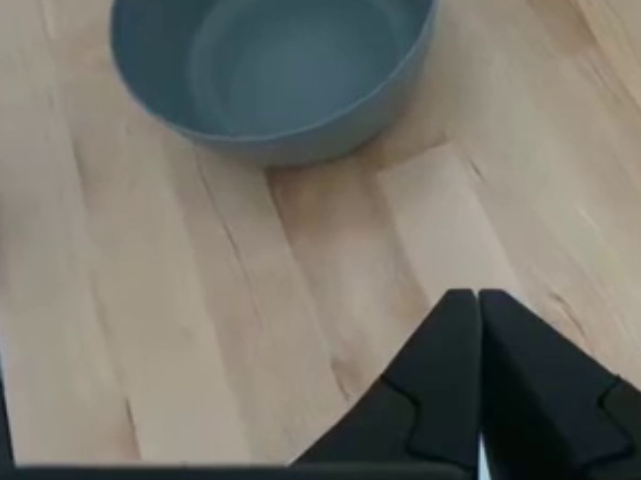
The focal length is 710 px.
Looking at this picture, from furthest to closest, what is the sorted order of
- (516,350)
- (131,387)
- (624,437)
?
(131,387)
(516,350)
(624,437)

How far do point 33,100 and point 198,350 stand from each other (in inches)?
7.29

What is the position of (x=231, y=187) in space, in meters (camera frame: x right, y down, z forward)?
(-0.043, -0.027, 0.367)

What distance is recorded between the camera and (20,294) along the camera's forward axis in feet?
1.23

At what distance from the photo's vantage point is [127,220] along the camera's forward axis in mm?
375

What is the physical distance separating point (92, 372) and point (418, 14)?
231mm

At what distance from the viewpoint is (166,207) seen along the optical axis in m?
0.37

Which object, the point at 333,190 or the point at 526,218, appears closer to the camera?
the point at 526,218

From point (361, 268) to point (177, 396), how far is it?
0.10m

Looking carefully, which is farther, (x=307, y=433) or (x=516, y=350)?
(x=307, y=433)

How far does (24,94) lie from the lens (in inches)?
16.68

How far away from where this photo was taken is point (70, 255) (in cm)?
37.6

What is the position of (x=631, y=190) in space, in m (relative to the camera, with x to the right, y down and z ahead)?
(0.146, -0.023, 0.314)

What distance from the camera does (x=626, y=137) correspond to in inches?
12.69

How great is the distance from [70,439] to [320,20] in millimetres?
242

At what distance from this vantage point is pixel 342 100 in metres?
0.36

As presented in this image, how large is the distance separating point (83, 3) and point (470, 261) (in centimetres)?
28.5

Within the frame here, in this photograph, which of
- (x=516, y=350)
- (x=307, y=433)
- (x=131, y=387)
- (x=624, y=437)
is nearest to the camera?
(x=624, y=437)

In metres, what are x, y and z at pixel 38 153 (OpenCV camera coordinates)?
(-0.151, -0.048, 0.405)

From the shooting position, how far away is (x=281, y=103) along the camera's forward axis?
1.228ft

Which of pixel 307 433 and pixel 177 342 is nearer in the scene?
pixel 307 433

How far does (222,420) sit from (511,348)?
25.9 centimetres

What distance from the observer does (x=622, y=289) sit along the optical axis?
29.9cm
